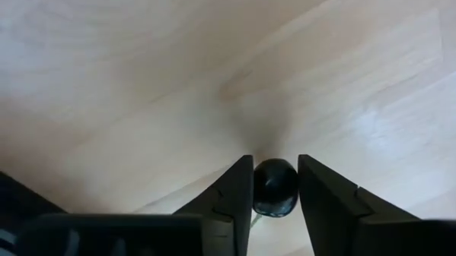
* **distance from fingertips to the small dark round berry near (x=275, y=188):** 0.5 in.
